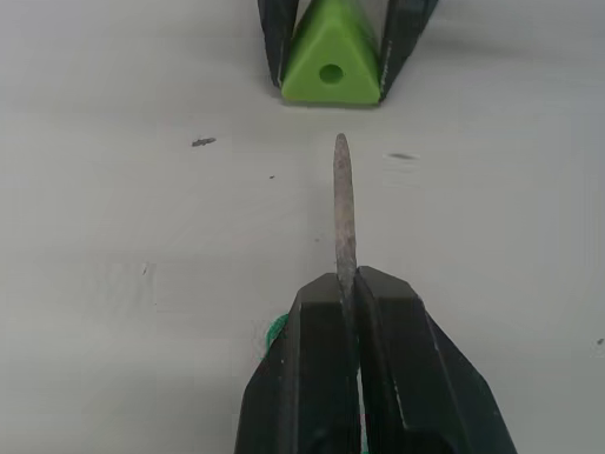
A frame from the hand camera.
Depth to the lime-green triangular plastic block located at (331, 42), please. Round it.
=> 14 centimetres
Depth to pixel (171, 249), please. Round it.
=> 13 centimetres
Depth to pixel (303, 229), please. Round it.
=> 13 centimetres
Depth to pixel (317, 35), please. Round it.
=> 14 centimetres
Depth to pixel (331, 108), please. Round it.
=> 16 centimetres
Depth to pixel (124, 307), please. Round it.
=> 12 centimetres
